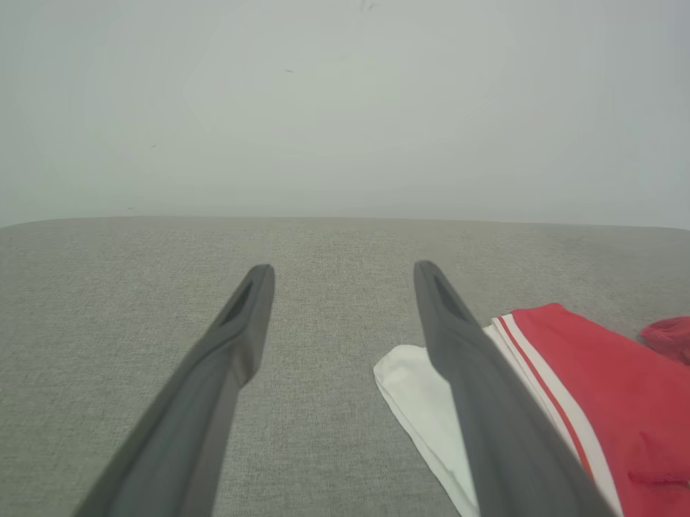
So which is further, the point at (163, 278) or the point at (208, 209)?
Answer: Out of the point at (163, 278) and the point at (208, 209), the one further from the camera is the point at (208, 209).
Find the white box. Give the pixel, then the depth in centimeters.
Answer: No white box in view, so I can't say.
